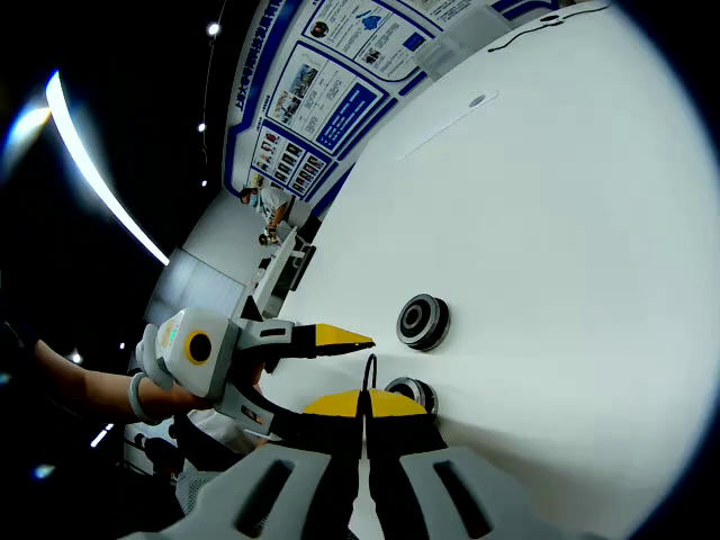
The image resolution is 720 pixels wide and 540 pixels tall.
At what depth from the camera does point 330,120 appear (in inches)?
84.36

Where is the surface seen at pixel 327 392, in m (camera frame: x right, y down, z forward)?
(-0.044, 0.136, 0.260)

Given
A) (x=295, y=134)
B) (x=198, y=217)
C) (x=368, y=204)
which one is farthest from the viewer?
(x=198, y=217)

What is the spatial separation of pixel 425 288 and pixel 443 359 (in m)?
0.074

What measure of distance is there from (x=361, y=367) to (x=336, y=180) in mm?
3133

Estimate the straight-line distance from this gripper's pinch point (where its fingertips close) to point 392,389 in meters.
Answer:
0.037

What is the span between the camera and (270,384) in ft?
1.526

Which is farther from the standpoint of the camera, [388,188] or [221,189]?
[221,189]

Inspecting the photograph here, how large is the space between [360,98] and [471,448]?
2500 mm

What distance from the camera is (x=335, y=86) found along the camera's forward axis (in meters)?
1.724

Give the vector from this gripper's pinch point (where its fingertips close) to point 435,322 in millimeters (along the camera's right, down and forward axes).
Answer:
(46, -31, 34)

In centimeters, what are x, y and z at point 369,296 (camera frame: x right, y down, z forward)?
(0.6, 2.2, 29.4)

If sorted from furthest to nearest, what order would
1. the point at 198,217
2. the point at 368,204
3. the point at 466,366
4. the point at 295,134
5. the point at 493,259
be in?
the point at 198,217 → the point at 295,134 → the point at 368,204 → the point at 493,259 → the point at 466,366

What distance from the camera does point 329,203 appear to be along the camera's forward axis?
3.501 meters

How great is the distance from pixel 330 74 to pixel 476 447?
2.529 metres

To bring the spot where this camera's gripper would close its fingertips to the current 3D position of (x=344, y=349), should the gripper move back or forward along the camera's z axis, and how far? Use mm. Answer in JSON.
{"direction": "forward", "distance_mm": 65}

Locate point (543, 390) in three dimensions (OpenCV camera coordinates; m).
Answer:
(0.092, 0.058, 0.086)

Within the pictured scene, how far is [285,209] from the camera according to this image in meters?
2.260

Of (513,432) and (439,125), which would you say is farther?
(439,125)

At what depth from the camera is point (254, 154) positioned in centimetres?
287.7

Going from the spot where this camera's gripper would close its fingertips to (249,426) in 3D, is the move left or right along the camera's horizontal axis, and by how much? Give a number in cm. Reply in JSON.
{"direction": "left", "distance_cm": 9.9}

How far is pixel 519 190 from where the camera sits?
0.533 ft

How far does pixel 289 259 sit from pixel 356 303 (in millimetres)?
2033

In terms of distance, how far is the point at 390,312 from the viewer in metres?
0.240

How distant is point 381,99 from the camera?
1.777 metres

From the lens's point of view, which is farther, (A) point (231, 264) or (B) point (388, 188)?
(A) point (231, 264)

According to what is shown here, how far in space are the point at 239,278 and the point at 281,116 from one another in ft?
9.621
